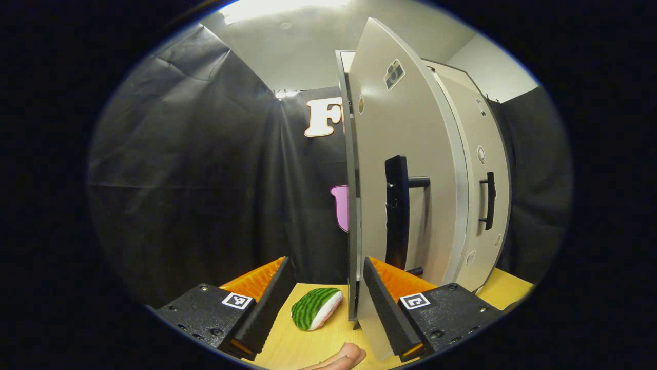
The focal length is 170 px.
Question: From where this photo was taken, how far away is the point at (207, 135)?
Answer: 36.9 cm

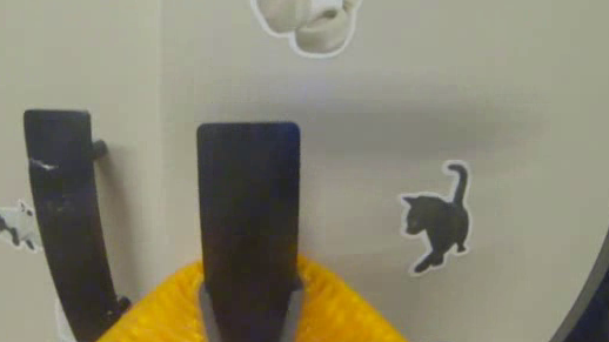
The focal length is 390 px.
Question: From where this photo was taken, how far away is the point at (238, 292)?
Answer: 12.9 cm

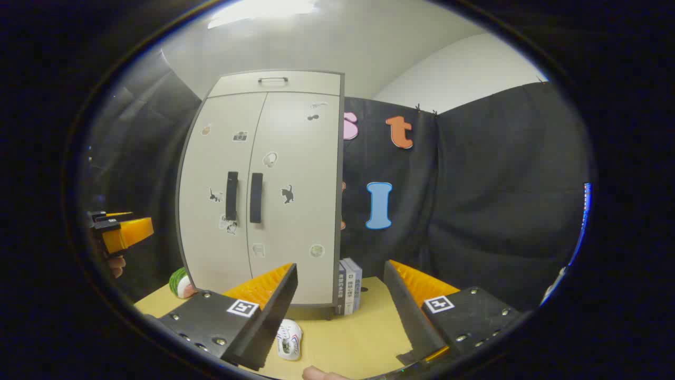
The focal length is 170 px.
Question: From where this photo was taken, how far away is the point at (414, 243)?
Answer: 109.7 cm

